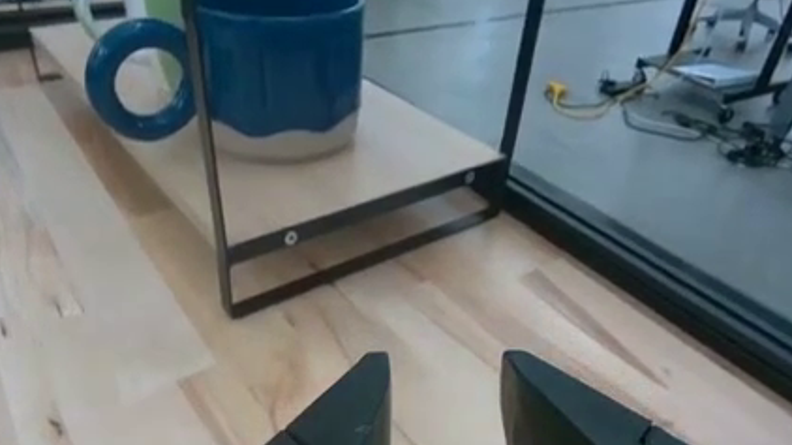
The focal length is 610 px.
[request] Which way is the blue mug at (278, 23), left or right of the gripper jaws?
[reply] left
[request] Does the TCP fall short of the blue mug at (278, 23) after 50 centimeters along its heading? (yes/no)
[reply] No
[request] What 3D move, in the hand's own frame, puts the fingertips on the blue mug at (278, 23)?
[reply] Left by 6.9 centimeters / up by 6.3 centimeters / forward by 25.3 centimeters
